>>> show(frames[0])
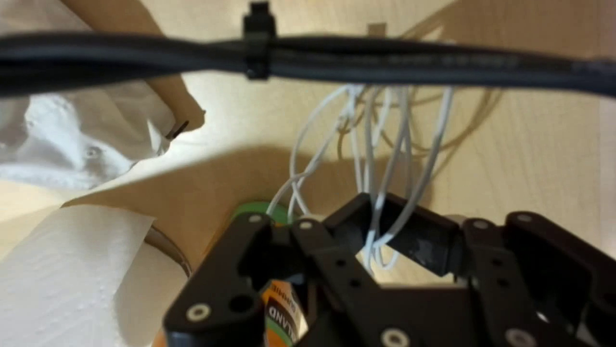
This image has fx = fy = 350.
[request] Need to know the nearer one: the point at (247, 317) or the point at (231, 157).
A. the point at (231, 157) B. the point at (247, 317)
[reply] B
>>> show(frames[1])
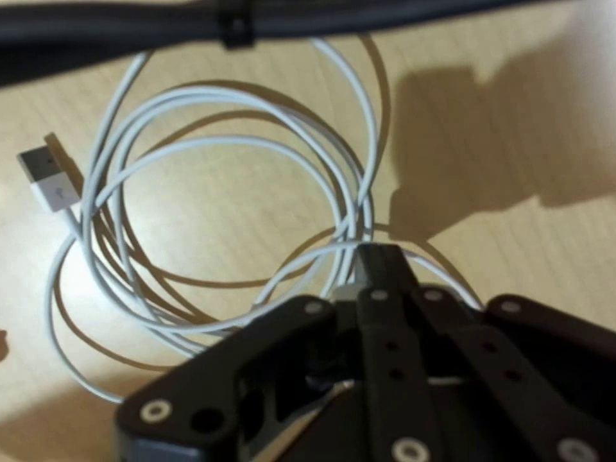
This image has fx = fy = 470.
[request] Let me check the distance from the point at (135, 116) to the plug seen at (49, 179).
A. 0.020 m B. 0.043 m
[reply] B
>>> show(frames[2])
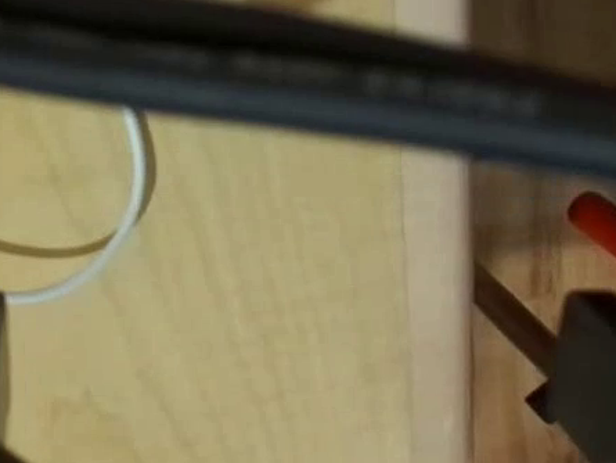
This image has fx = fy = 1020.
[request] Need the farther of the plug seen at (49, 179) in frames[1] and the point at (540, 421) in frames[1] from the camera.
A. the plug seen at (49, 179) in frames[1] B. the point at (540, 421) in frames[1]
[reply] A
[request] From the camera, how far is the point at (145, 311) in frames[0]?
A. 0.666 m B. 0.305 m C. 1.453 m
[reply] B
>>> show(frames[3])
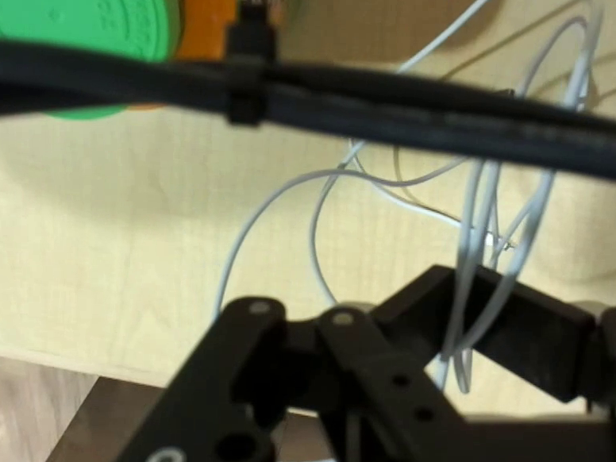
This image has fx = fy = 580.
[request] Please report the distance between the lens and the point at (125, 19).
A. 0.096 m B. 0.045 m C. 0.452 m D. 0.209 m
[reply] D
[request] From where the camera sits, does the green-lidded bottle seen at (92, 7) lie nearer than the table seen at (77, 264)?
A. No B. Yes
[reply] B
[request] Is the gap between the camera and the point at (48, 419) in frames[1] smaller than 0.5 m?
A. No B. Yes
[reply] B
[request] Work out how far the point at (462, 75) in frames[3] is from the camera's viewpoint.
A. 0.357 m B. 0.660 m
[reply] A
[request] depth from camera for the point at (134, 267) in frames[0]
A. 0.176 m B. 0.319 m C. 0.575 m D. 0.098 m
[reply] B
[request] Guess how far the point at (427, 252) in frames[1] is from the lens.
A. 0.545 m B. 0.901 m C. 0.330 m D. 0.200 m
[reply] D
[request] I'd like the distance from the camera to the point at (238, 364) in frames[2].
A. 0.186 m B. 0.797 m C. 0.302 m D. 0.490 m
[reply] C
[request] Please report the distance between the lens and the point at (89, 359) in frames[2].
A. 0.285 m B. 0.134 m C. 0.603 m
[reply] A
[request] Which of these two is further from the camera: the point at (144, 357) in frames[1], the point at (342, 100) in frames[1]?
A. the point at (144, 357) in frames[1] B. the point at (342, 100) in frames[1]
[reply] A
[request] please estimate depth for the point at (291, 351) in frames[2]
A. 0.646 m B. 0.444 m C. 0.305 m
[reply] C
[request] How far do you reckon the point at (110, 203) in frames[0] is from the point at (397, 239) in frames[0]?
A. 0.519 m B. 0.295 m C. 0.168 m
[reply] B
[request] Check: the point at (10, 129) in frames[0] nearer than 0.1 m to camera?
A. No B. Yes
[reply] A
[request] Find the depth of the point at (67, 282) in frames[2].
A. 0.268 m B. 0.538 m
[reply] A
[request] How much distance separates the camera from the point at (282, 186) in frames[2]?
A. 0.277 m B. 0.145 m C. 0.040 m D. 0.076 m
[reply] A
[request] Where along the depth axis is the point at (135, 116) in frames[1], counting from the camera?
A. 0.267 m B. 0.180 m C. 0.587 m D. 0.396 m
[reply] B
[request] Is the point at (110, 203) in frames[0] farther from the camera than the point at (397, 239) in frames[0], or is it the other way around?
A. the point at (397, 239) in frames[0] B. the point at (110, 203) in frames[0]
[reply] B
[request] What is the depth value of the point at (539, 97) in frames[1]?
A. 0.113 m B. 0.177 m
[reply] B
